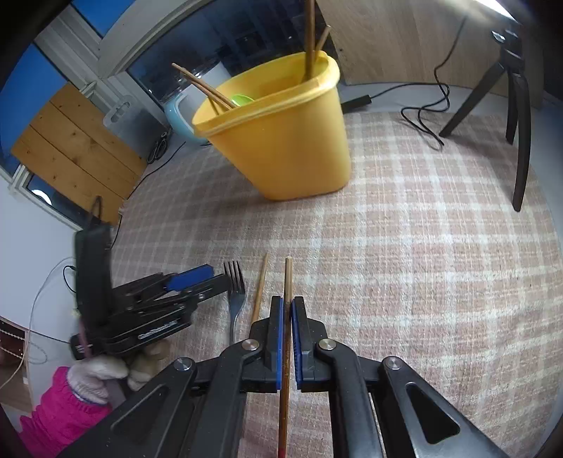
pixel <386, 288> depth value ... 18 cm.
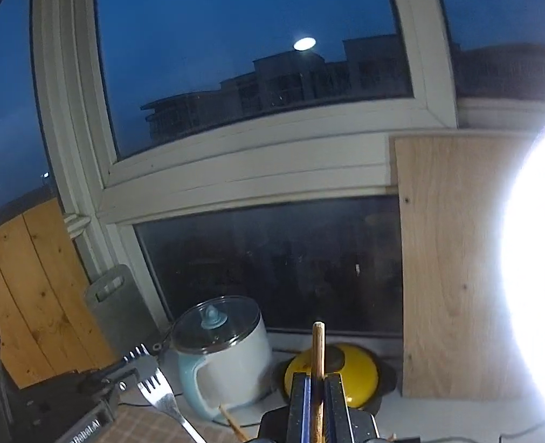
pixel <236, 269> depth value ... 69 cm.
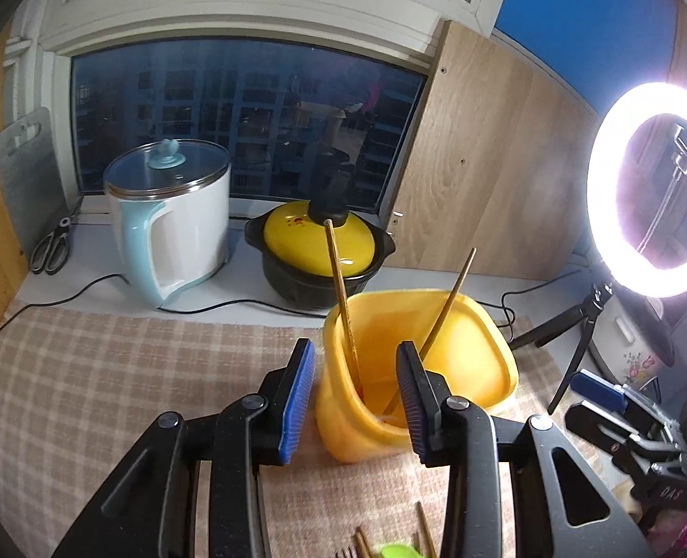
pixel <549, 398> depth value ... 34 cm.
